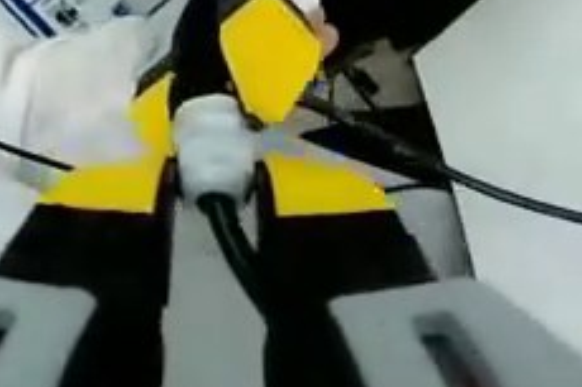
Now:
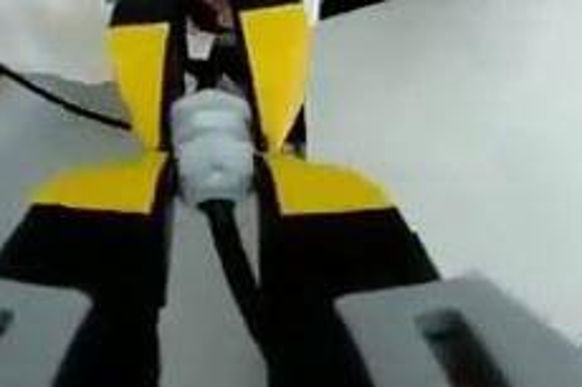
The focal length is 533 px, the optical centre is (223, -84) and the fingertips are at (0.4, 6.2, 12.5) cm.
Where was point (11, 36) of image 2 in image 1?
[93, 151]
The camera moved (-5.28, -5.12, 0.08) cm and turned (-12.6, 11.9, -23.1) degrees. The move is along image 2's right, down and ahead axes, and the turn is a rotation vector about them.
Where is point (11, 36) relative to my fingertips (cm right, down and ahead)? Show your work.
Same point in image 1: (93, 151)
Lens distortion: noticeable, but triangulation still works here
Without the rotation = (93, 151) rotated by (12.6, -11.9, 23.1) degrees = (-82, -54)
Disparity in x = -82 - 11 = -93 px
Pixels from centre = -82 - 223 = -305 px
Depth = (focal length * move right - pixels from centre * move ahead) / disparity = (533 * (-5.28) - (-305) * 0.08) / (-93) = (-2814.24 - (-24.4)) / (-93) = -2789.84 / (-93) = 30.0 cm
Right of the camera: about -12.9 cm
Down from the camera: about 7.3 cm
From the fingertips = (right, down, depth) - fingertips = (-12.9, 7.3, 30.0) - (0.4, 6.2, 12.5) = (-13.3, 1.1, 17.5) cm
Between the fingers? no
